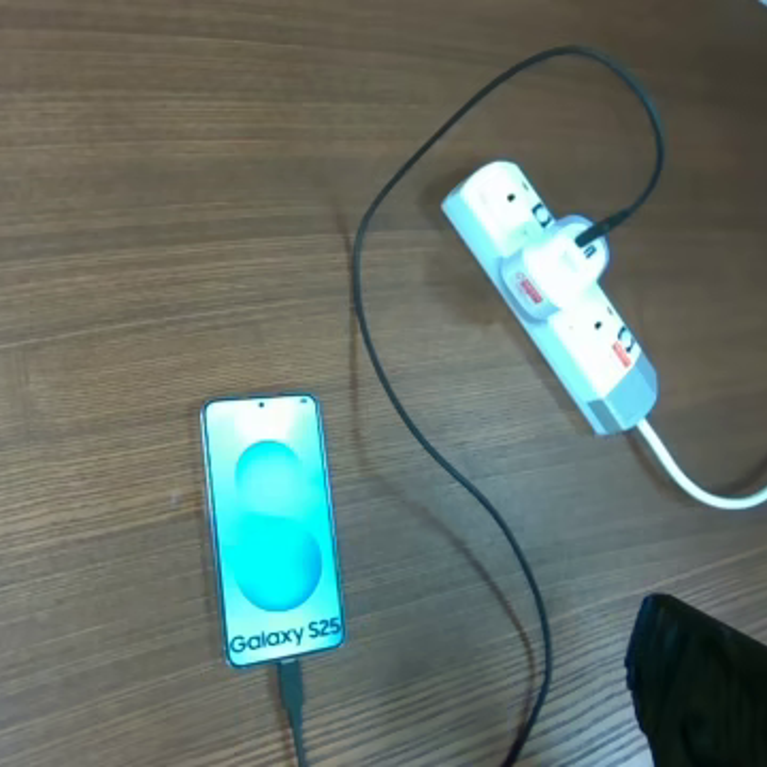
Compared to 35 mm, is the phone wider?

Yes

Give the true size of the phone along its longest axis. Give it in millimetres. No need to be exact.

At its longest, the phone measures roughly 145 mm.

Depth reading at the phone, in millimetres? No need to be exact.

Measured from the camera, the phone is 388 mm away.

